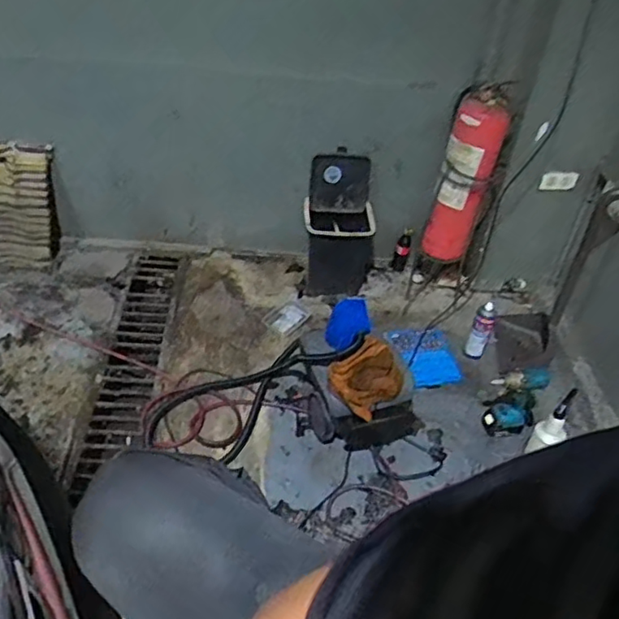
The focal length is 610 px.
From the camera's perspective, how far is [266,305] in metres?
2.072

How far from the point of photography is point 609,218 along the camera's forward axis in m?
1.738

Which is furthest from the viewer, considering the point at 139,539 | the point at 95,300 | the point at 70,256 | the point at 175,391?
the point at 70,256

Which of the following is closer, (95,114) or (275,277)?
(95,114)

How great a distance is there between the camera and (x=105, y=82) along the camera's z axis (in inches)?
75.32

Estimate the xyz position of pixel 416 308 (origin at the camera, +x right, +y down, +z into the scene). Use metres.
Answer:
(0.375, -0.004, 2.155)

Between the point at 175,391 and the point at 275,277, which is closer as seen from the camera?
the point at 175,391

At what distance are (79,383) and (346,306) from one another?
84.1 cm

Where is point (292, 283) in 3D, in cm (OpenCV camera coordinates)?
(-6.3, -9.5, 219.7)

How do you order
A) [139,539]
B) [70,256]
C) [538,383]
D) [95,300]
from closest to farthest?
[139,539] → [538,383] → [95,300] → [70,256]

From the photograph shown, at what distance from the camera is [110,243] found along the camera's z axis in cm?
232.7

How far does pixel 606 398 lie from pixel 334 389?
2.761 feet

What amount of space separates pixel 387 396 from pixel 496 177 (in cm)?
80.5

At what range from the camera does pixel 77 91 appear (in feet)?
6.354

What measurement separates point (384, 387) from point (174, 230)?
1067mm

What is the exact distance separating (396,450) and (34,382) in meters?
1.076

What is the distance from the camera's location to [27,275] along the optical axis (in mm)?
2100

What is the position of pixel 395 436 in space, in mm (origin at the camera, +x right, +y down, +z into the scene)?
(246, 365, 1760)

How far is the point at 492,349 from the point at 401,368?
433 millimetres

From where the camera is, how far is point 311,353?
183.0 centimetres

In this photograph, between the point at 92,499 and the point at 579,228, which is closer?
the point at 92,499

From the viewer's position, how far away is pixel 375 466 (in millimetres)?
1700

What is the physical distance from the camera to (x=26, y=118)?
6.598 ft
